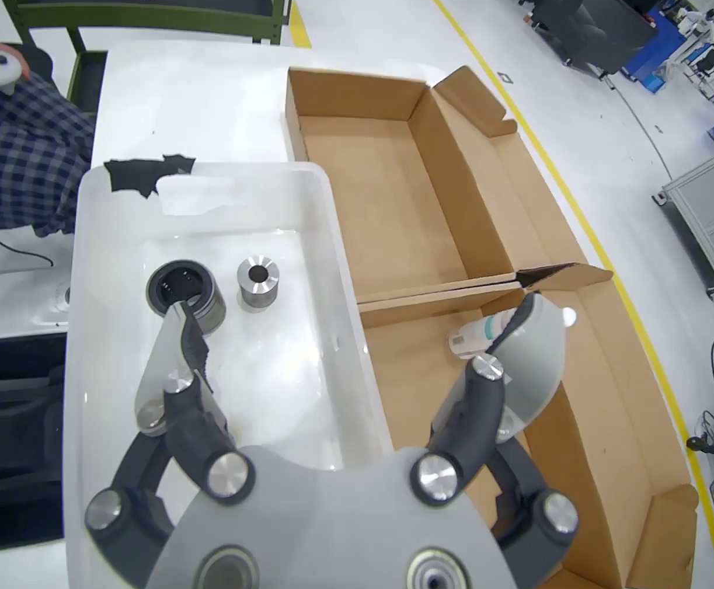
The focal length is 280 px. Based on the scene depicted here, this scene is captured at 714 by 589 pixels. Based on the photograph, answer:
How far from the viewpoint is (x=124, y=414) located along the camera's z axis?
229 mm

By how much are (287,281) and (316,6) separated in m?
2.261

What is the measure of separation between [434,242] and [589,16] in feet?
12.533

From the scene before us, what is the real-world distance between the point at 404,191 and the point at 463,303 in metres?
0.189

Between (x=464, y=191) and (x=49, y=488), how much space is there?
0.828 meters

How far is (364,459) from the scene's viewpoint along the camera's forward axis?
226 mm

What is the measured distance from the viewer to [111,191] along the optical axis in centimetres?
21.4

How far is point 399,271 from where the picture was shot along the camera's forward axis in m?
0.358

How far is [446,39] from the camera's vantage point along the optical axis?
1986 mm

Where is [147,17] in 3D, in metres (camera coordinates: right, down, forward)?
(-0.516, -0.683, 0.584)

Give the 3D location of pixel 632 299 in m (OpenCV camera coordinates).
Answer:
(1.589, 0.035, 1.579)

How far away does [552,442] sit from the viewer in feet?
1.002

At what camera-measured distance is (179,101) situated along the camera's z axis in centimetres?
35.5

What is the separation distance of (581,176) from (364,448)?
243.6cm

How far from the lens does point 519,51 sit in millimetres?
2386

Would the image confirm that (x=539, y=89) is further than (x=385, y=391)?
Yes

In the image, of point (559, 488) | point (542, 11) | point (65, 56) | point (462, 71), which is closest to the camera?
point (559, 488)

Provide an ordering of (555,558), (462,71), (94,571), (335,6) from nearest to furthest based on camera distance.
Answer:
1. (555,558)
2. (94,571)
3. (462,71)
4. (335,6)

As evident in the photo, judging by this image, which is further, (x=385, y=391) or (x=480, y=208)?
(x=480, y=208)

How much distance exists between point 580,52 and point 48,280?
14.000 ft

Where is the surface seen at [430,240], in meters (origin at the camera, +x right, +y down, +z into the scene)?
(0.098, -0.073, 0.389)

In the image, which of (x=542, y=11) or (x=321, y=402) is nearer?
(x=321, y=402)

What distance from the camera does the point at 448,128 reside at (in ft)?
1.268
